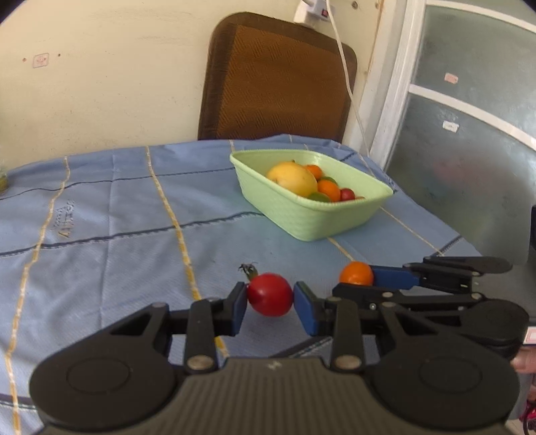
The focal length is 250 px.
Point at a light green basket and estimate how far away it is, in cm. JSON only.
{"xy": [306, 219], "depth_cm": 24.1}
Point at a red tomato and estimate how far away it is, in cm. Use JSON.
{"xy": [270, 296], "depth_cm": 14.6}
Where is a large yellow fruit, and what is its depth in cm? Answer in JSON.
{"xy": [291, 175], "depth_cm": 26.9}
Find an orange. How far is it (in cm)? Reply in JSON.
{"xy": [358, 272], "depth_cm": 19.1}
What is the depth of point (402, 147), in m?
0.563
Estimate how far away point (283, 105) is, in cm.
49.0
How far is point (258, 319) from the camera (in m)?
0.171
